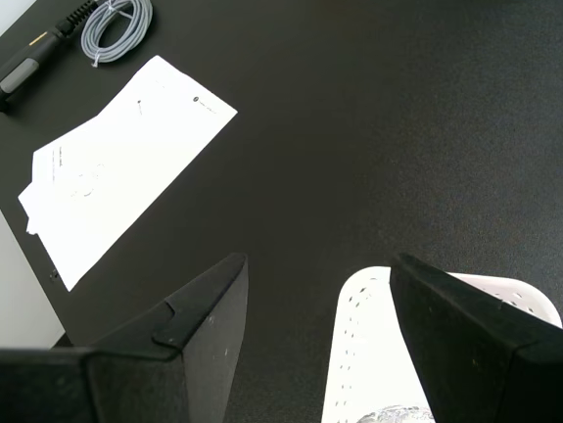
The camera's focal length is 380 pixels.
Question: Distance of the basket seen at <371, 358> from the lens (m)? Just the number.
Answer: 0.302

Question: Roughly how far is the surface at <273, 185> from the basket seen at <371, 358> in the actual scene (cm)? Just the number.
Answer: 19.5

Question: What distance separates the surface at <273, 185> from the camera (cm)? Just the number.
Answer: 40.7

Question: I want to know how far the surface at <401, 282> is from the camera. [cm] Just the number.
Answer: 9.6

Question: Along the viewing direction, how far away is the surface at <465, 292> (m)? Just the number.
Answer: 0.078

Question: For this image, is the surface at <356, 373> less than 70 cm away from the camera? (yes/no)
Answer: Yes

